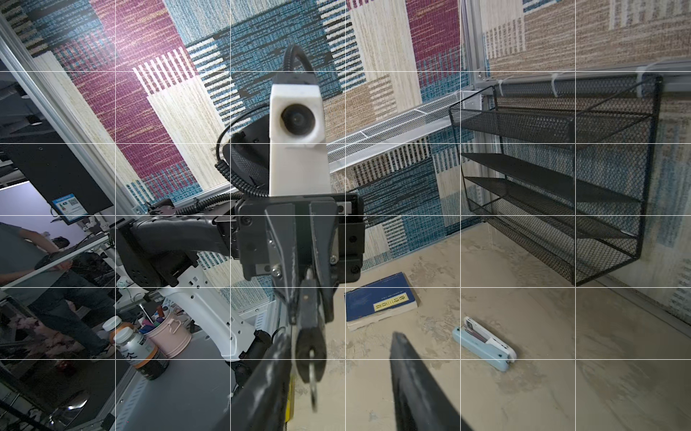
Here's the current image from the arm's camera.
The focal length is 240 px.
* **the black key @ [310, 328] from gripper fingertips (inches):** 0.5
